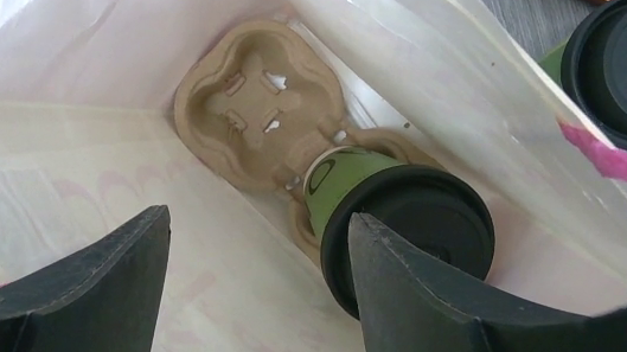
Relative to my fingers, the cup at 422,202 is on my right.
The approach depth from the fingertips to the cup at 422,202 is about 0.05 m.
